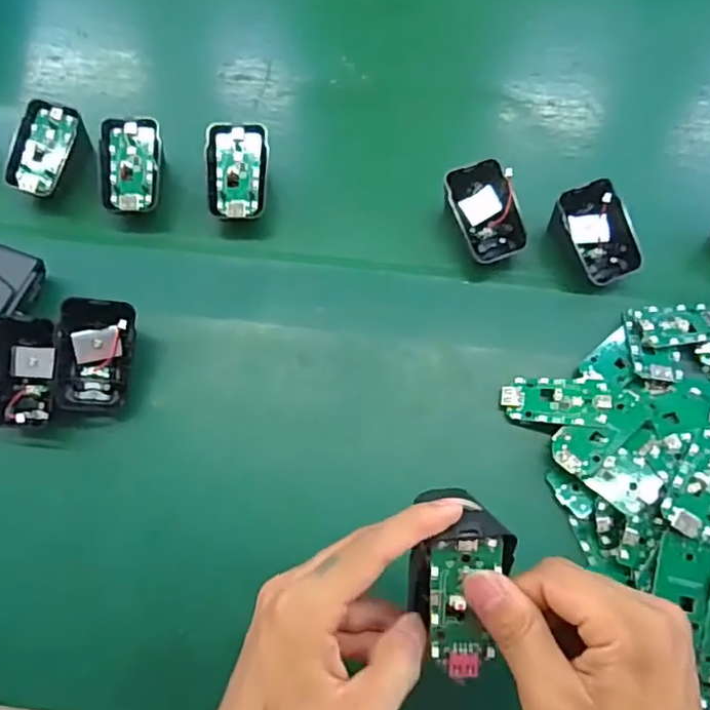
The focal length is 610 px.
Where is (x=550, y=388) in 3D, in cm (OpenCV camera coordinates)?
(12.6, 2.2, 39.2)

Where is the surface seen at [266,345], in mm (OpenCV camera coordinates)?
(-60, -6, 415)

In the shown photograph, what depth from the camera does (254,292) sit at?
44.0cm

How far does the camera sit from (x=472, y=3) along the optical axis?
0.661m

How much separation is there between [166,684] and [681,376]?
35.5cm

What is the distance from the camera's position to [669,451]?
35.3 centimetres

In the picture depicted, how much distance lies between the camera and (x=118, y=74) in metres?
0.523

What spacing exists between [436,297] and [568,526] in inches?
6.85

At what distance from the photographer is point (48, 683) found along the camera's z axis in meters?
0.344

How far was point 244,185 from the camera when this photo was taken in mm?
449

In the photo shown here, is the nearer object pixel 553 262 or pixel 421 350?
pixel 421 350

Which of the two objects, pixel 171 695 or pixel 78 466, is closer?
pixel 171 695

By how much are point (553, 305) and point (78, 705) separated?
1.255 ft

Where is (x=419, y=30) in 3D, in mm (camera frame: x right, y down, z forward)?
(70, -354, 676)

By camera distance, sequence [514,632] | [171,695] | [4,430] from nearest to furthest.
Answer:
[514,632]
[171,695]
[4,430]

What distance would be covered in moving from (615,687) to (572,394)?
19.4cm

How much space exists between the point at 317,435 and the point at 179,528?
10.2 centimetres

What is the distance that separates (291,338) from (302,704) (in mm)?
237

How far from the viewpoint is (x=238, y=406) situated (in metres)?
0.397

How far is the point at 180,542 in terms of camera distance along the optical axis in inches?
14.55

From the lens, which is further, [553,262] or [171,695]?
[553,262]

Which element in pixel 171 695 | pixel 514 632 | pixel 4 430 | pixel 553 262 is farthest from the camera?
pixel 553 262

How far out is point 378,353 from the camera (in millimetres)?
411
